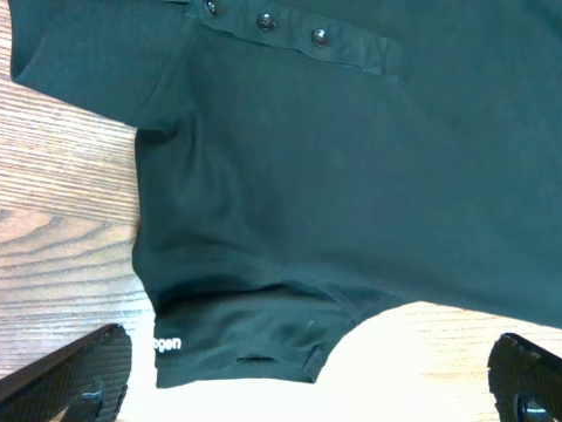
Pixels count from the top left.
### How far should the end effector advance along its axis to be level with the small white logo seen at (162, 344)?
5.1 inches.

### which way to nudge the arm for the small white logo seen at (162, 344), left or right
Left.

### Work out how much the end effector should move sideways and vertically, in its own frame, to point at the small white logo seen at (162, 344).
Left by 4.2 inches; down by 5.1 inches.

